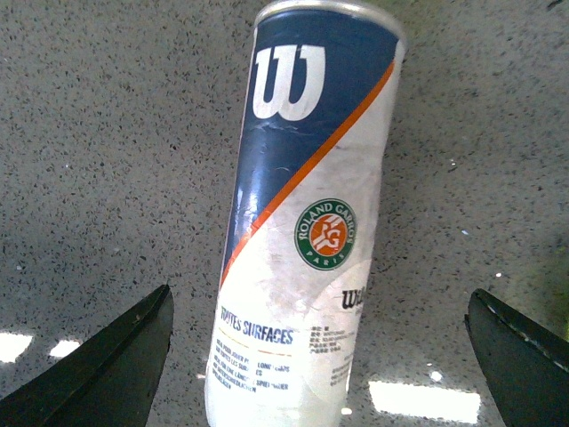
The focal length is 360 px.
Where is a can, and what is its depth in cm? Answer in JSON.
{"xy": [326, 60], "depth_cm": 13.5}
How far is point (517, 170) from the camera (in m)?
0.199
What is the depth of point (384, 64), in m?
0.142
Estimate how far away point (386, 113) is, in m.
0.149
